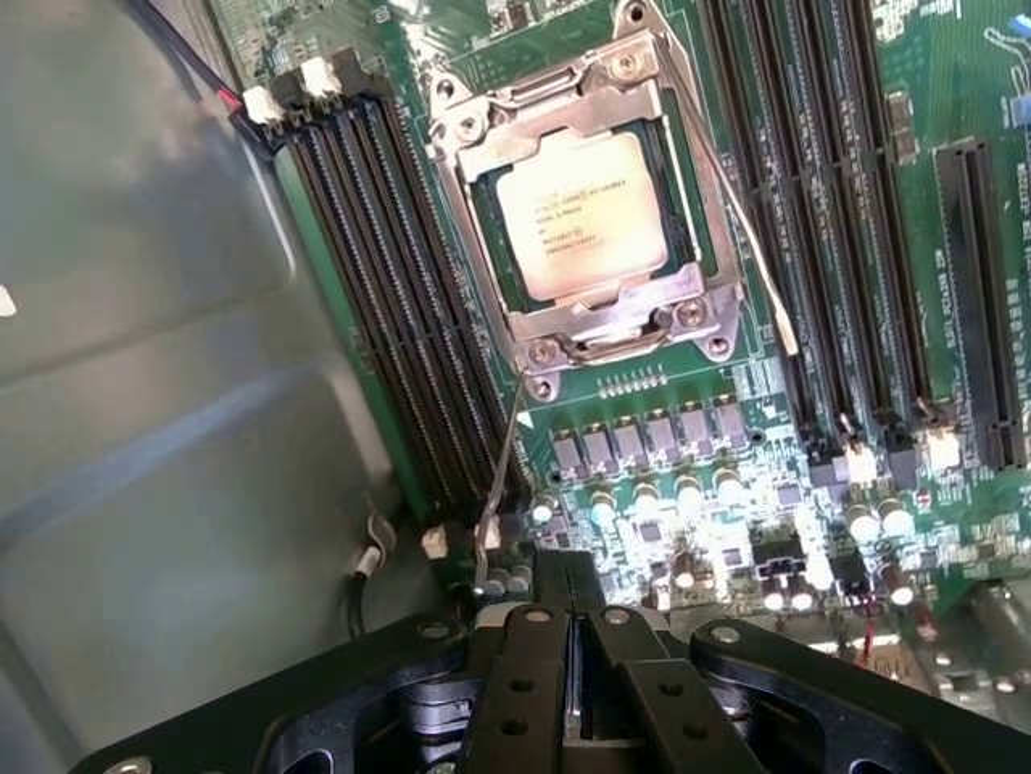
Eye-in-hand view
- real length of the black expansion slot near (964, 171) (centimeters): 8.9
